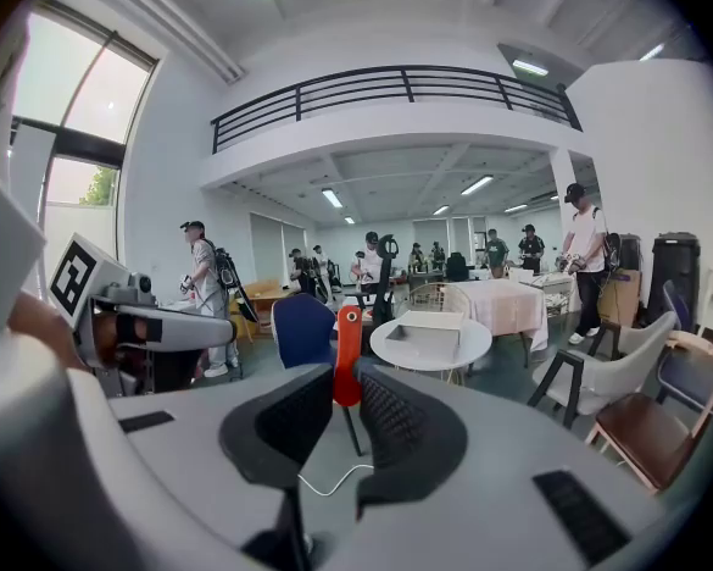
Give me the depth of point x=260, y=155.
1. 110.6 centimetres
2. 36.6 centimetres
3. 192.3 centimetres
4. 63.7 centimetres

3

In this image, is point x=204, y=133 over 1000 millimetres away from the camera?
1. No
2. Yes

2

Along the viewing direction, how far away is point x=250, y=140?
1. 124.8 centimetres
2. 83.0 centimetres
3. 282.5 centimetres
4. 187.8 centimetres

4

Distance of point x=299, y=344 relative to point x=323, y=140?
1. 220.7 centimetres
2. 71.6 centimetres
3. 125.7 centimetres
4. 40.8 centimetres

1

